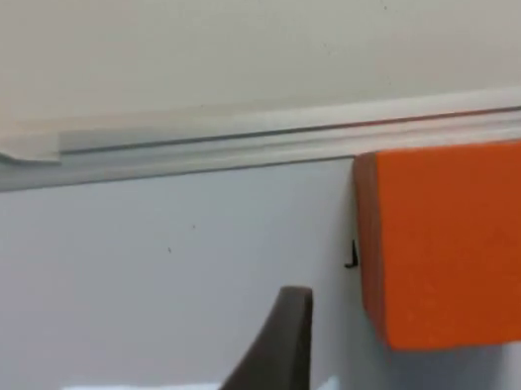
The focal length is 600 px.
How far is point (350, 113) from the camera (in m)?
0.198
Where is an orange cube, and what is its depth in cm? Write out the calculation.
Location: (468, 229)
Endpoints: (462, 145), (478, 344)
Apparent span = √((478 − 462)² + (344 − 145)²) = 200 px
True span ≈ 4.7 cm
Depth = focal length × true span ÷ apparent span = 600 × 4.7 ÷ 200 = 14.1 cm
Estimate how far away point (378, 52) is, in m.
0.202
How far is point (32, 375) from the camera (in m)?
0.191
